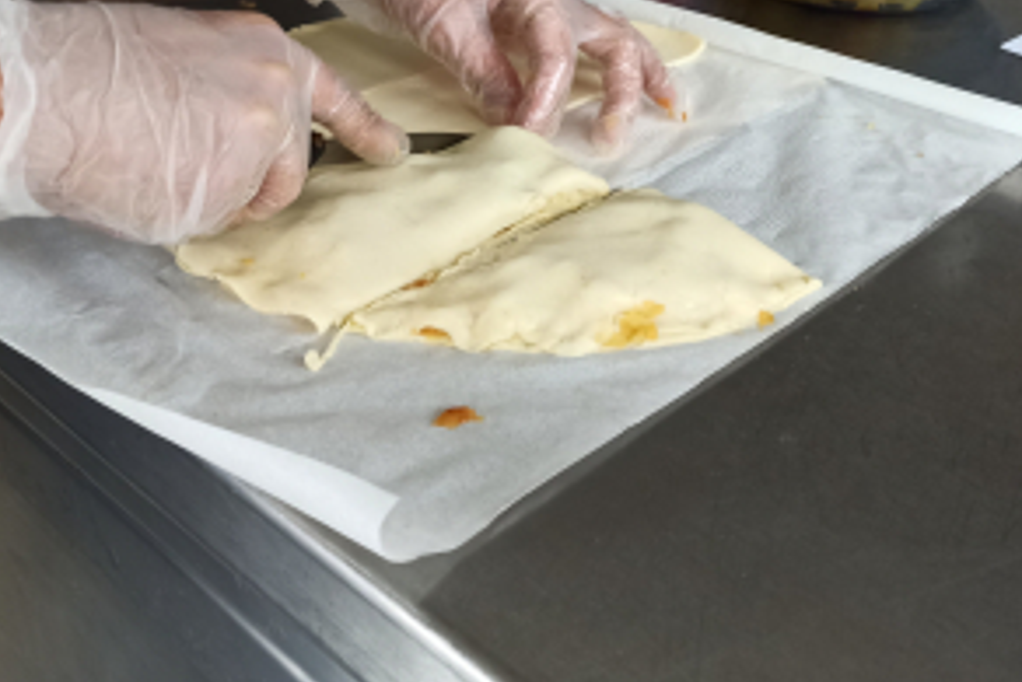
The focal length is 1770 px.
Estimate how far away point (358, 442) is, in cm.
51.6
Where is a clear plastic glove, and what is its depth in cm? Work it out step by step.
Position in the image: (155, 117)
Opposite edges: (1, 106), (404, 134)
Apparent span = sqrt((404 - 1)^2 + (134 - 106)^2) = 404 px
Real span ≈ 13.4 cm
Depth = focal length * real span / apparent span = 1770 * 13.4 / 404 = 58.7 cm
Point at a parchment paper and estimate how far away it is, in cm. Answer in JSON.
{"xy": [530, 407], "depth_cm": 53.4}
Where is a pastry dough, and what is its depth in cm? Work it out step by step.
Position in the image: (600, 285)
Opposite edges: (348, 323), (817, 281)
Apparent span = sqrt((817 - 348)^2 + (323 - 281)^2) = 471 px
Real span ≈ 15.4 cm
Depth = focal length * real span / apparent span = 1770 * 15.4 / 471 = 57.9 cm
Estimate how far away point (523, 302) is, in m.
0.57
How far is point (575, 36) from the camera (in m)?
0.71
